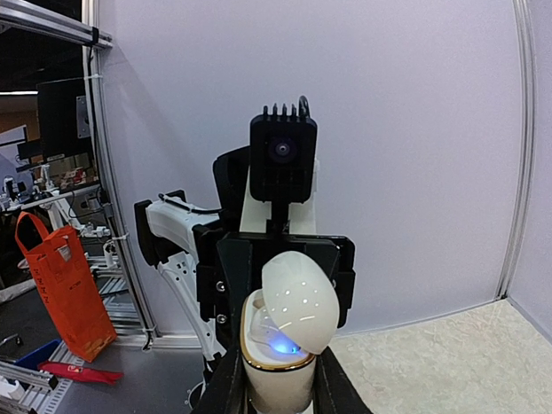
Could you estimate how far point column 347, row 207 is from the camera in centimetres? Digits only. Answer: 63.6
Could you estimate how far point column 304, row 56 is from the camera in centimetres? Digits only. Answer: 53.9
Could you estimate how far point column 303, row 175 is from the camera in centimetres? Digits only. Answer: 16.4
Could you estimate how far point column 71, row 67 is from the camera in centimetres? Digits only. Answer: 312.2
